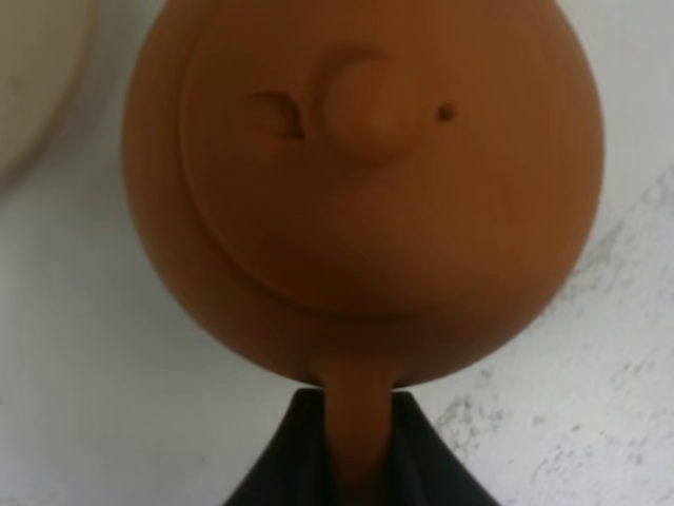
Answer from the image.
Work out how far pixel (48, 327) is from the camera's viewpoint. Approximately 7 in.
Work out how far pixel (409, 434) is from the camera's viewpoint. Approximately 4 in.
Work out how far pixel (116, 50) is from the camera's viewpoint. Approximately 6 in.
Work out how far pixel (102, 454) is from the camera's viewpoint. Approximately 7 in.
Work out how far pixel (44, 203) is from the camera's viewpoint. Approximately 7 in.
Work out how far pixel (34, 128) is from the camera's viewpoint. Approximately 6 in.
